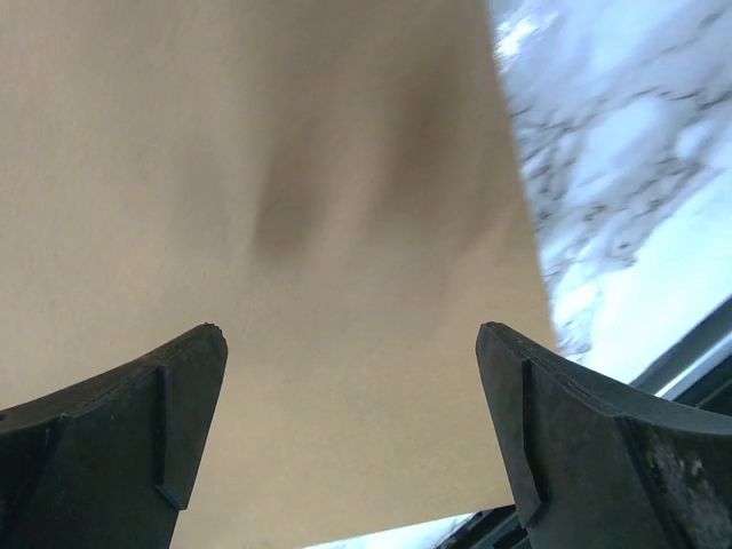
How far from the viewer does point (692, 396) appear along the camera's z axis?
222 millimetres

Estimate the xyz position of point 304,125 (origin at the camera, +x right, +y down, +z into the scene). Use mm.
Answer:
(-22, -52, 153)

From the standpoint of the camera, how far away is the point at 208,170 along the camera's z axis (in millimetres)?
161

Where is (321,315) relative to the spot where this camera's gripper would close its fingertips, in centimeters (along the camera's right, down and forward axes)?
(-1.4, -0.3, 4.6)

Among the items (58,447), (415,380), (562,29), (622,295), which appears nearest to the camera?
(58,447)

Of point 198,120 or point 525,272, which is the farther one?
point 525,272

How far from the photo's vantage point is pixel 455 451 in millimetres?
243

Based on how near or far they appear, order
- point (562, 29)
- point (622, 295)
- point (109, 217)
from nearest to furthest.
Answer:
point (562, 29), point (109, 217), point (622, 295)

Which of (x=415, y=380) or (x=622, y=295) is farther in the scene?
(x=415, y=380)

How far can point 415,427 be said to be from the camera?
23.2 centimetres

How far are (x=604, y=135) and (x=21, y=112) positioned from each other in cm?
20.0

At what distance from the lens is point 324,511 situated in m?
0.272

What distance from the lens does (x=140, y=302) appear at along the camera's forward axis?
7.52 inches

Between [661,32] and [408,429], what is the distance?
0.642 feet

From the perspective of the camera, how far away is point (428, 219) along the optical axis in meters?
0.172

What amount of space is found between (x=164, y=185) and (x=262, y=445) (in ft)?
0.478

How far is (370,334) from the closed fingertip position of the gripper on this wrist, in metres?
0.052

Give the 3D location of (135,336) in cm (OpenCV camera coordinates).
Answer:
(-10.5, 2.7, 20.1)

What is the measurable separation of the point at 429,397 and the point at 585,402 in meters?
0.145

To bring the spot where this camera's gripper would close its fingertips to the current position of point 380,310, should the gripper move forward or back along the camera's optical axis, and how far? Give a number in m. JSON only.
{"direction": "forward", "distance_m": 0.045}

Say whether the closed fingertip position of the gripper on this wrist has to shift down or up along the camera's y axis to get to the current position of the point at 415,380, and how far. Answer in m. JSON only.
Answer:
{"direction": "down", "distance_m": 0.030}

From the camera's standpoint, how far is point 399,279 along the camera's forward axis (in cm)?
18.6

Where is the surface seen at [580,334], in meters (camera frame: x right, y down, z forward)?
(0.096, 0.026, 0.203)

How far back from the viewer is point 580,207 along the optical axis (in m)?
0.170

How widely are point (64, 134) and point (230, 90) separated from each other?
61 millimetres

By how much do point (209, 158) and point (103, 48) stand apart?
0.045 meters

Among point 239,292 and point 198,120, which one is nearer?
point 198,120
